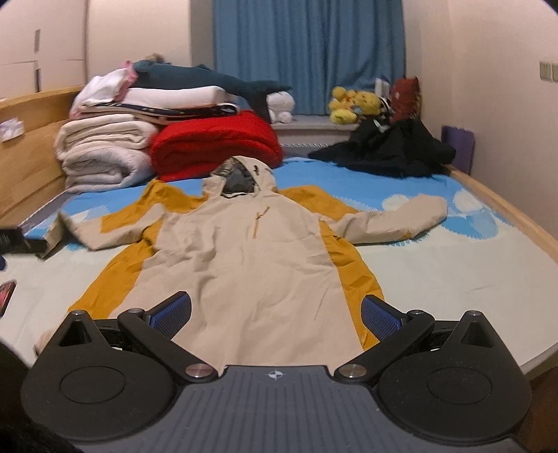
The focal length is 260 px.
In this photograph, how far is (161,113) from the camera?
1.022m

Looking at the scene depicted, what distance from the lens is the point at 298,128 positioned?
151.6 cm

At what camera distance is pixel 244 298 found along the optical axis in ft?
1.385

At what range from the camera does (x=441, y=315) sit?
0.377 m

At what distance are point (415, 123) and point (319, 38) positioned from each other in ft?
4.524

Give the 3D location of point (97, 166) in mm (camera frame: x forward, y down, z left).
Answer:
(1006, -320, 871)

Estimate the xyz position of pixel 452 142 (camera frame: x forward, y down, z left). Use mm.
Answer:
(1242, -548, -1052)

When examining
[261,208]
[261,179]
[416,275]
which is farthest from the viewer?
[261,179]

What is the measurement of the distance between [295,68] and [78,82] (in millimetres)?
1712

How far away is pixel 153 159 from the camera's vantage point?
1021mm

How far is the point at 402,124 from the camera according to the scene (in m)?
1.048

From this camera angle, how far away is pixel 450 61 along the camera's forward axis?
1189 mm

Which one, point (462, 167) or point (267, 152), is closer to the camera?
point (267, 152)

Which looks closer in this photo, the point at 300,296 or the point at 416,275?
the point at 300,296

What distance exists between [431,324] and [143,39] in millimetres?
1899

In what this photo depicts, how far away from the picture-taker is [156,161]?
40.43 inches

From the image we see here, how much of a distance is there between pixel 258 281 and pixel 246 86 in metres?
1.011

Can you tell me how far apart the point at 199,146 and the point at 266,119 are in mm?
384

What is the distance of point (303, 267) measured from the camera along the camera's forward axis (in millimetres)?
491

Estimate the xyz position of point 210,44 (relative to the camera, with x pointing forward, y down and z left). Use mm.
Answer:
(1628, -1504, 538)

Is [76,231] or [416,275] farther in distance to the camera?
[76,231]

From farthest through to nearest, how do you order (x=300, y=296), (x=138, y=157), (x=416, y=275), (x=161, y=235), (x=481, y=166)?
(x=481, y=166) > (x=138, y=157) > (x=161, y=235) > (x=416, y=275) > (x=300, y=296)

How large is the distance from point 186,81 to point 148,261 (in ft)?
3.212
